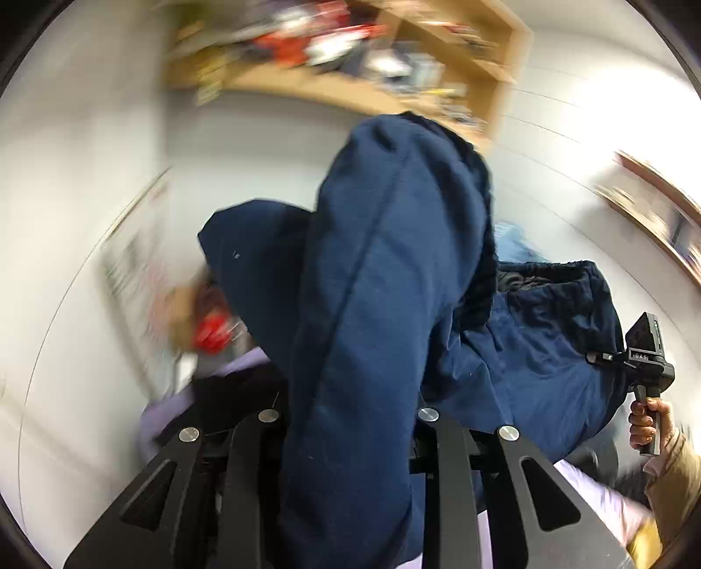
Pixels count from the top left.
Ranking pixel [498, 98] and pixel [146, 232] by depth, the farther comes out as pixel [498, 98].
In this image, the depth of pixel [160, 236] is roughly 79.3 centimeters.
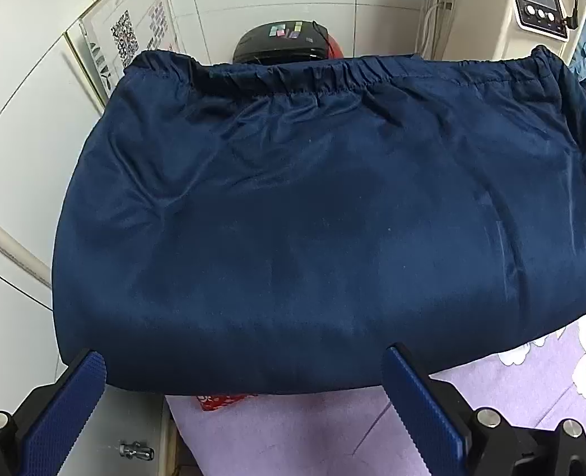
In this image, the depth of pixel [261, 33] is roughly 104.1 centimeters.
